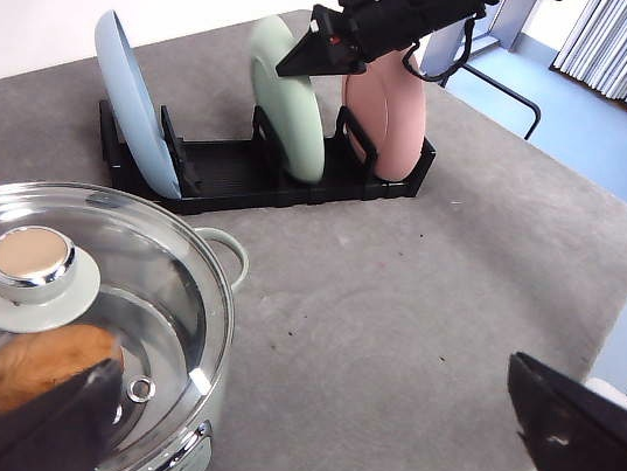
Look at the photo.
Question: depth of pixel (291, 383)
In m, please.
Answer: 0.504 meters

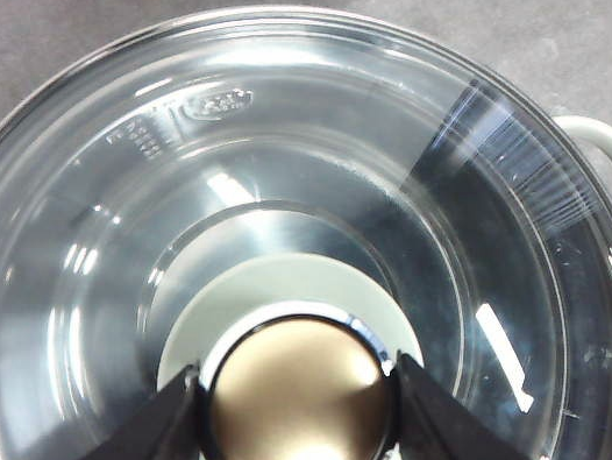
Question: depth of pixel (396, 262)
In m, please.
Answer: 0.283 meters

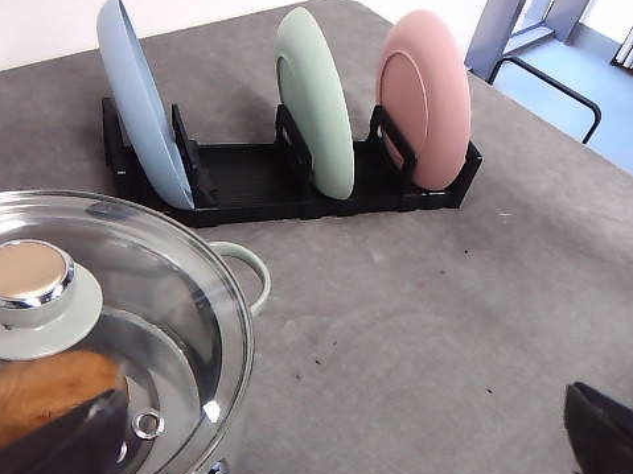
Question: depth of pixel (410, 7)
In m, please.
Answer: 1.395 meters

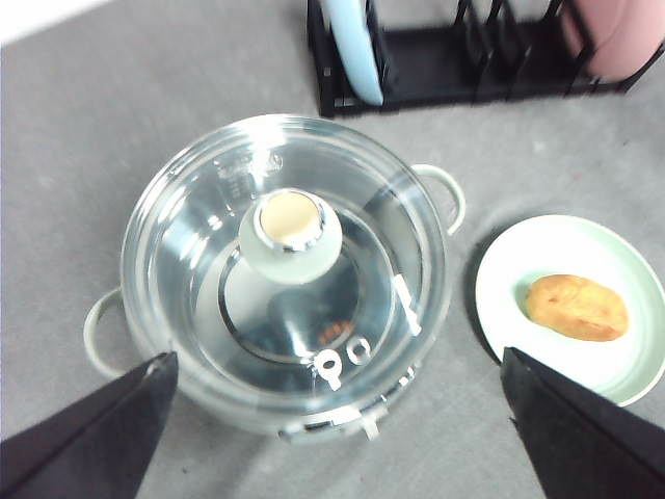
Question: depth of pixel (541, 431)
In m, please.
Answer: 0.104 meters

